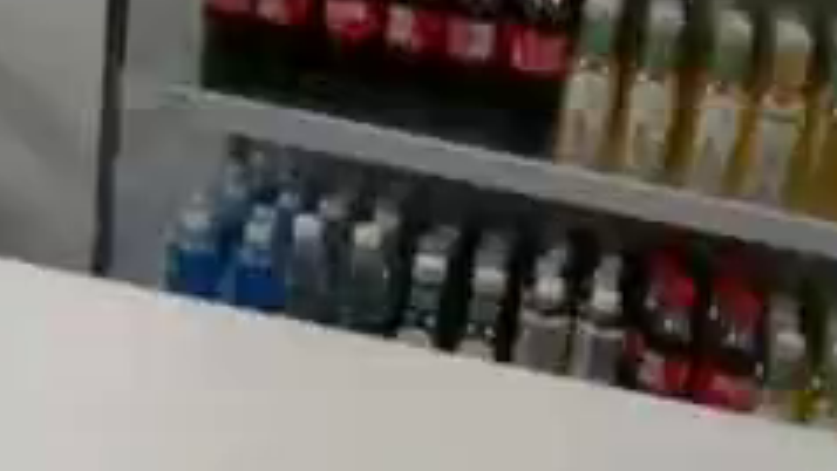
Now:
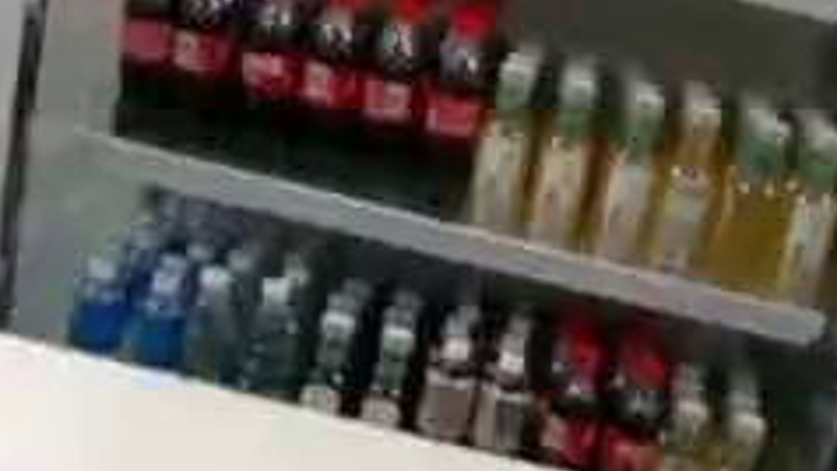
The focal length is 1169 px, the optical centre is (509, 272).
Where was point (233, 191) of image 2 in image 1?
[323, 139]
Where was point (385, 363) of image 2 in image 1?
[478, 304]
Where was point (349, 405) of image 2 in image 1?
[445, 343]
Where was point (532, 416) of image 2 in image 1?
[627, 351]
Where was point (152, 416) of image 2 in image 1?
[276, 363]
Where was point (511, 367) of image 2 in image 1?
[605, 304]
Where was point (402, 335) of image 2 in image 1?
[494, 276]
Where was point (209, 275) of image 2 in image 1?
[300, 223]
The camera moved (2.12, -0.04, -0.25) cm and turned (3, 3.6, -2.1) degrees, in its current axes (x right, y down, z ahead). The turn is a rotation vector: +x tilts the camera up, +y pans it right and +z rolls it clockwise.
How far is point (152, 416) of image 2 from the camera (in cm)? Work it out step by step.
Match in image 1: (276, 363)
Lens distortion: small
Corrected for the turn = (276, 363) rotated by (-3, -3.6, 2.1) degrees = (193, 417)
Shift in x = 193 - 152 = 41 px
Pixels from centre = 193 - 509 = -316 px
Depth = (focal length · move right - pixels from centre · move ahead) / shift = (1169 · 2.12 - (-316) · (-0.25)) / 41 = (2478.28 - 79) / 41 = 2399.28 / 41 = 58.5 cm
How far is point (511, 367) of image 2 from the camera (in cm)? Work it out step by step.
Match in image 1: (605, 304)
Lens distortion: small
Corrected for the turn = (605, 304) rotated by (-3, -3.6, 2.1) degrees = (529, 367)
Shift in x = 529 - 511 = 18 px
Pixels from centre = 529 - 509 = 20 px
Depth = (focal length · move right - pixels from centre · move ahead) / shift = (1169 · 2.12 - 20 · (-0.25)) / 18 = (2478.28 - (-5)) / 18 = 2483.28 / 18 = 138.0 cm
